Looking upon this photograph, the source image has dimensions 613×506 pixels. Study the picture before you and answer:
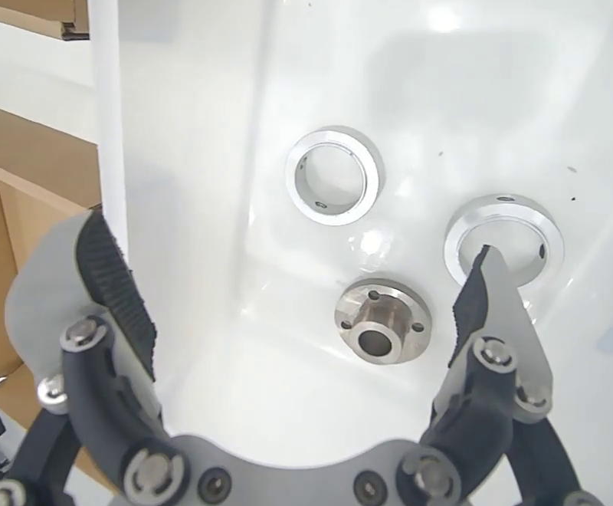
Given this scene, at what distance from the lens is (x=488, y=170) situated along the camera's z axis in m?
0.166

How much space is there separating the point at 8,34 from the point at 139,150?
136 millimetres

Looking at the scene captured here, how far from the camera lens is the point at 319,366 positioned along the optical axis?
25.9cm

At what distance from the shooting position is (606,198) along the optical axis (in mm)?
154

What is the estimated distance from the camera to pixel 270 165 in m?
0.204

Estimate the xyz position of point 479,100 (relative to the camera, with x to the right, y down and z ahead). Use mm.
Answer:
(74, -66, 155)

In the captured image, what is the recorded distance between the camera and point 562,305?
0.595 ft

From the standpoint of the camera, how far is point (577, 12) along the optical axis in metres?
0.129

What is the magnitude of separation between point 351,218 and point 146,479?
0.492 ft

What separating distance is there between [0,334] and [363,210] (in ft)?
1.409

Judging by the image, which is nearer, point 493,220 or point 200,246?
point 493,220

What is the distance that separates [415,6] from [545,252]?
120 mm

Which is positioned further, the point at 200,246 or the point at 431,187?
the point at 200,246

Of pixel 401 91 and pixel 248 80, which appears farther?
pixel 248 80

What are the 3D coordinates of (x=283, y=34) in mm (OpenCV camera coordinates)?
(-11, -107, 171)

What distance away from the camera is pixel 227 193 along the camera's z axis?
224 millimetres

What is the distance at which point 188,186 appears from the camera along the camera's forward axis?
0.233 m

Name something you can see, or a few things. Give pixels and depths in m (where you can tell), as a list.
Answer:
- plain ring (332, 176)
- white table (503, 12): 0.138 m
- flanged hub (380, 327): 0.197 m
